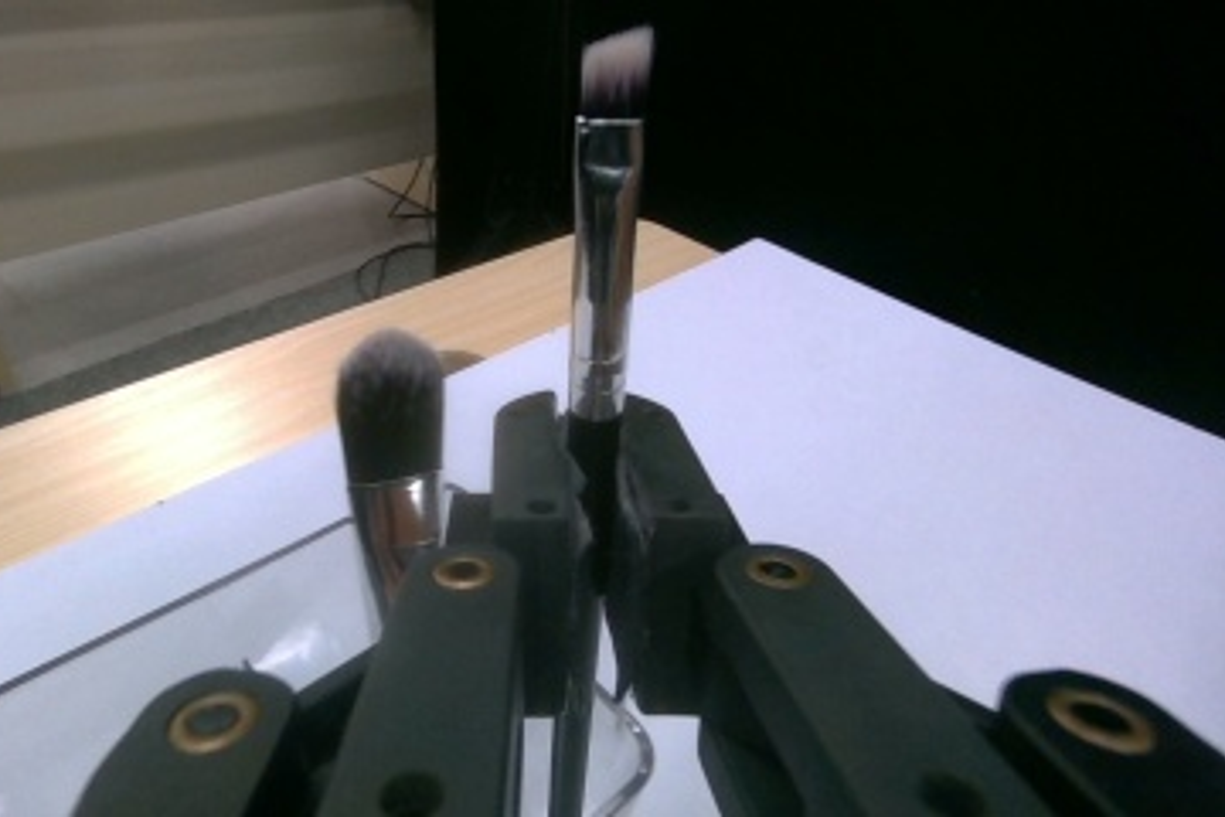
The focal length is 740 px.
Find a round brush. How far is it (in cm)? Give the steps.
Position in the image: (393, 423)
Edges: (348, 473), (440, 473)
Size in pixels = 440 - 348 = 92 px
Physical size ≈ 1.6 cm
Distance from the camera = focal length · physical size / size in pixels = 740 · 1.6 / 92 = 12.9 cm
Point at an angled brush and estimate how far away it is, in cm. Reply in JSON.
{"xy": [607, 257], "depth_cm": 8.2}
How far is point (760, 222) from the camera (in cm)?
103.9
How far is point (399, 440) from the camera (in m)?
0.123
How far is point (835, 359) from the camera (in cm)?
37.9
